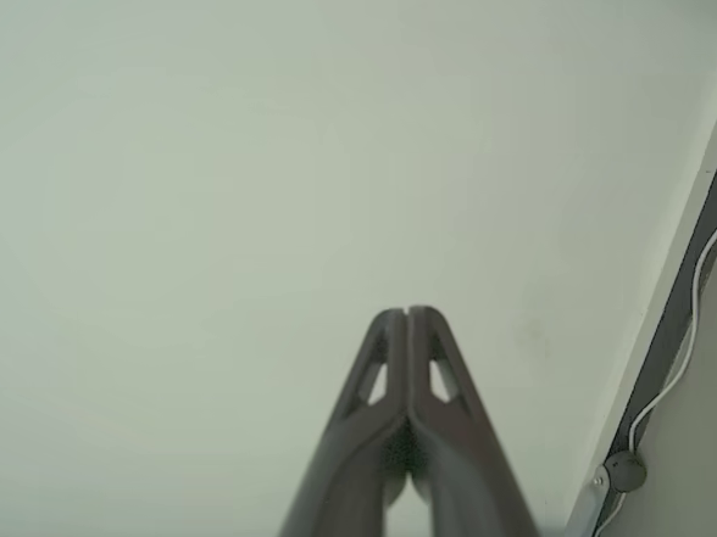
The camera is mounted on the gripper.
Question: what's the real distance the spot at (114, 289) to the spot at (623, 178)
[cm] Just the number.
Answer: 57.2

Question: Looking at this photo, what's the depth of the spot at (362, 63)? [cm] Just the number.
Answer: 57.6

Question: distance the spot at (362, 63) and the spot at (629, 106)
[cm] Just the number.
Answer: 27.7

